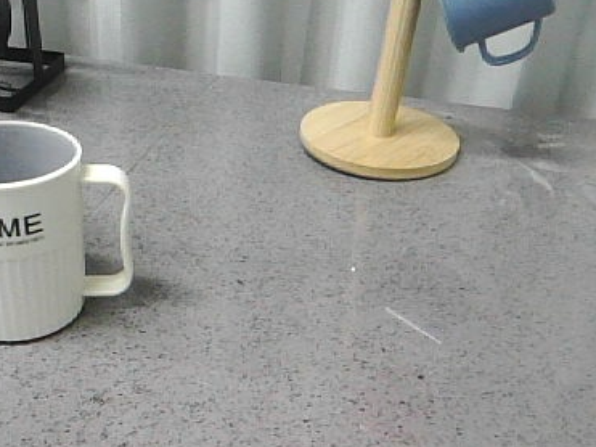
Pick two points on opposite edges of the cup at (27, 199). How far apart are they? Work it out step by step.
True span ≈ 11.7 cm
Edges: (9, 121), (57, 329)
Apparent span = sqrt((57 - 9)^2 + (329 - 121)^2) = 213 px
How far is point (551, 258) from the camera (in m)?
0.515
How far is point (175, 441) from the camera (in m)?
0.375
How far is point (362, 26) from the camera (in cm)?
74.6
